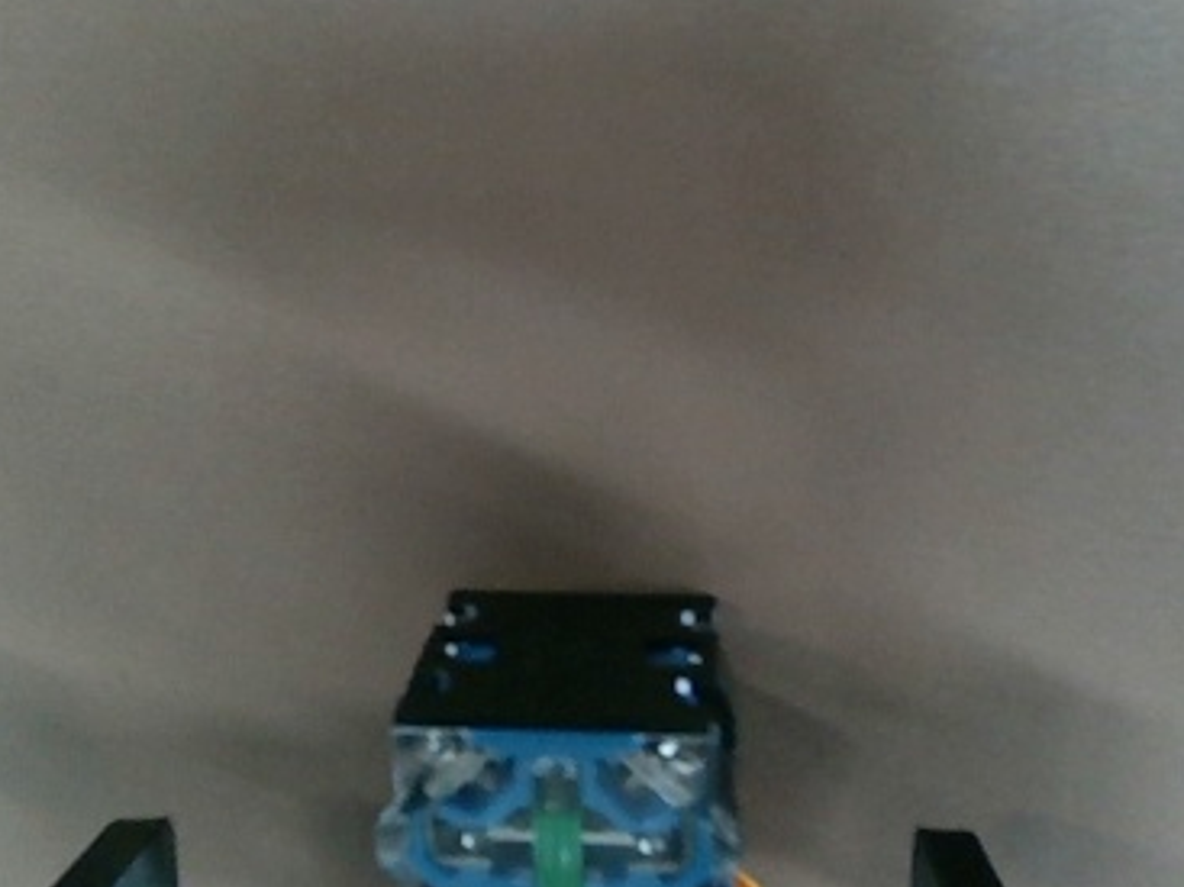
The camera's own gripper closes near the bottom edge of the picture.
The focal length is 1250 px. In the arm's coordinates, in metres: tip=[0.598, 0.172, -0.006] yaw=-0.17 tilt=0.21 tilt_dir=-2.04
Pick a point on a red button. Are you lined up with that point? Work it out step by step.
Red button: pixel (559, 862)
Spot straight below the gripper: (555, 856)
Gap right in the image ~ 0.005 m
Gap up in the image ~ 0.022 m
Image right, in the arm's axes = (cos(yaw), sin(yaw)) = (cos(-0.17), sin(-0.17)) = (0.986, -0.169)
Image up, in the arm's axes = (-sin(yaw), cos(yaw)) = (0.169, 0.986)
Move = gap right * image right + gap up * image up = 0.005 * (0.986, -0.169) + 0.022 * (0.169, 0.986) = (0.009, 0.021) m
Goal = tip + move = (0.598, 0.172) + (0.009, 0.021) = (0.607, 0.193) m
Distance to move = sqrt(0.009**2 + 0.021**2) = 0.023 m
Lined up (within 0.02 m)? 0.023 >= 0.02, so no
